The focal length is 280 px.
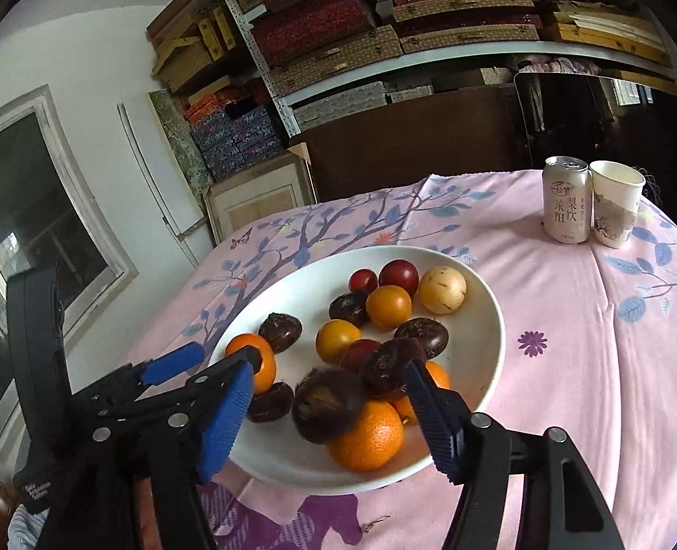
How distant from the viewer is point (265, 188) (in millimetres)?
1228

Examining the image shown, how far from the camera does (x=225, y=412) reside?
81 millimetres

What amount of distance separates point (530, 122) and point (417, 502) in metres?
1.032

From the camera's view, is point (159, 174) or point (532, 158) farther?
point (159, 174)

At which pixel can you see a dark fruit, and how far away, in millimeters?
(327, 404), 129 millimeters

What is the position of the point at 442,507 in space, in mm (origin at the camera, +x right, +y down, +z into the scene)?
(63, 135, 117)

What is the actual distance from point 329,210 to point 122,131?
50.30 inches

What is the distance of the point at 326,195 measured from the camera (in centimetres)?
118.6

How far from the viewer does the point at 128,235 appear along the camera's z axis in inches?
42.06

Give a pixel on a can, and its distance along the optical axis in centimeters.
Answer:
[566,201], 22.5 centimeters

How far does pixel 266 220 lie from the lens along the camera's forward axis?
0.638m

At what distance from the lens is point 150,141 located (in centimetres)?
110.8

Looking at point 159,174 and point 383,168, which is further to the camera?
point 159,174

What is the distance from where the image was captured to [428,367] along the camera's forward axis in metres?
0.165

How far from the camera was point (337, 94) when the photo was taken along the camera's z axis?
0.990 metres

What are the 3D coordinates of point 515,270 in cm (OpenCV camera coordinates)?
(18.1, -0.7, 25.2)

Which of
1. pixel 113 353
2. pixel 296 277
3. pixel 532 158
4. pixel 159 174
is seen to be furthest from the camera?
pixel 159 174

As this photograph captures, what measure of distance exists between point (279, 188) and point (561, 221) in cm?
113.2

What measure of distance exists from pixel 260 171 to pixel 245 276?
2.971 feet
